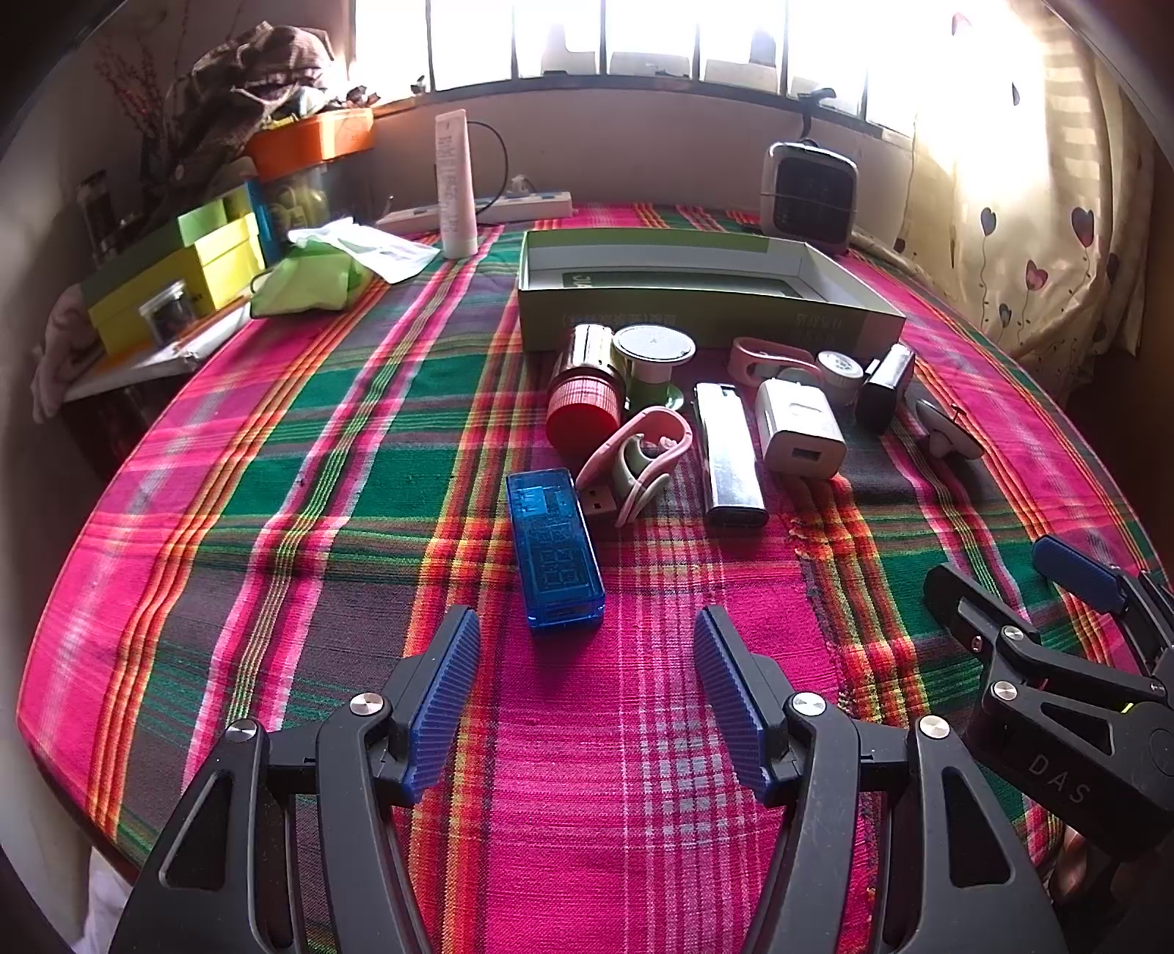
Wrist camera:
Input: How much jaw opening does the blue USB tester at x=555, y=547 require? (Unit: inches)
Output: The breadth of the blue USB tester at x=555, y=547 is about 0.9 inches.
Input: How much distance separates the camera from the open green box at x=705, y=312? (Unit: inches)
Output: The distance from the camera to the open green box at x=705, y=312 is 8.6 inches.
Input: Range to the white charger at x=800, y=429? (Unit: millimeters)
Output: The white charger at x=800, y=429 appears at a camera distance of 156 millimeters.
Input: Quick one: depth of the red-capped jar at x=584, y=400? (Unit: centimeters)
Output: From the lens, the red-capped jar at x=584, y=400 is about 15.6 centimeters away.
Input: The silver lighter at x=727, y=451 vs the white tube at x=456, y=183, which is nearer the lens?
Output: Of the white tube at x=456, y=183 and the silver lighter at x=727, y=451, the one nearer the lens is the silver lighter.
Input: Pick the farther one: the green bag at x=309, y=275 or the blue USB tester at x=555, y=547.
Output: Of the pair the green bag at x=309, y=275 and the blue USB tester at x=555, y=547, the one farther out is the green bag.
